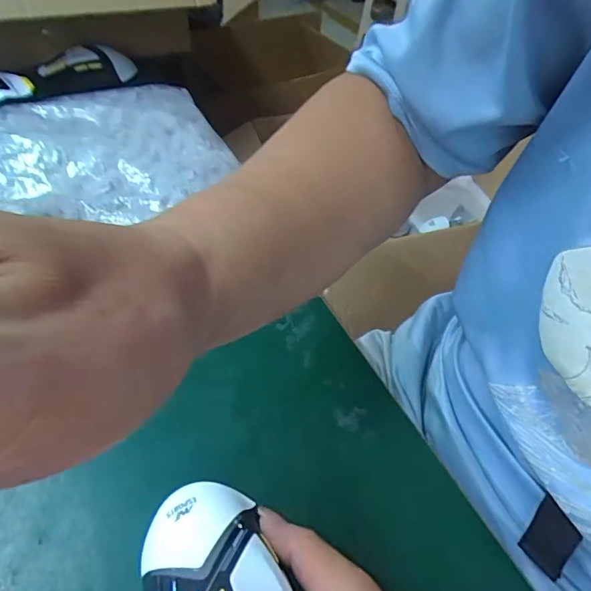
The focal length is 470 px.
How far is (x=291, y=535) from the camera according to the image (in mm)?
238

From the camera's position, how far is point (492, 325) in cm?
28.1

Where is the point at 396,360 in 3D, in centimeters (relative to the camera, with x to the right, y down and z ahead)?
(8.8, 5.7, 40.9)

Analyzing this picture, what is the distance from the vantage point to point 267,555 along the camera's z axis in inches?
8.68

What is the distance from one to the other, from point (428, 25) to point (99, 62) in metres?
0.585

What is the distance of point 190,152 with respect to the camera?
0.457m

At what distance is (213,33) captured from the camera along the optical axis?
3.650 ft

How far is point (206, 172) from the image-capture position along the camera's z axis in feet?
1.443

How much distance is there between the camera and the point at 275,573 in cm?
21.6

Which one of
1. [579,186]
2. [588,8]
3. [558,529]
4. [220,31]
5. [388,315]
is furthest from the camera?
[220,31]

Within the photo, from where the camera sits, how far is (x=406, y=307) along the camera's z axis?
614mm

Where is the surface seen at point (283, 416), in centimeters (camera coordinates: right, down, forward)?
(-0.8, 7.9, 30.5)

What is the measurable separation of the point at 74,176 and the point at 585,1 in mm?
393

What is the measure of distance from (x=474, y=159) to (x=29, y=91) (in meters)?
0.515

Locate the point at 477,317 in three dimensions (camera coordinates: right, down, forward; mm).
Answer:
(114, 14, 292)

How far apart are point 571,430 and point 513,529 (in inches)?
3.54

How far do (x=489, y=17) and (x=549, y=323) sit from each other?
0.143 m

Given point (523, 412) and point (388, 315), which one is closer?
point (523, 412)

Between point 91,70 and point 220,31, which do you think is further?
point 220,31

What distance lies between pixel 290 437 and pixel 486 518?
0.453 feet

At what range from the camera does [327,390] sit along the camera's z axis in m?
0.326

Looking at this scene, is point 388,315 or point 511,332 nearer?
point 511,332

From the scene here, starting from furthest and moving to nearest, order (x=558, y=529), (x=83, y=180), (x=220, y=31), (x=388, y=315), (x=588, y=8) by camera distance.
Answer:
(x=220, y=31)
(x=388, y=315)
(x=83, y=180)
(x=558, y=529)
(x=588, y=8)
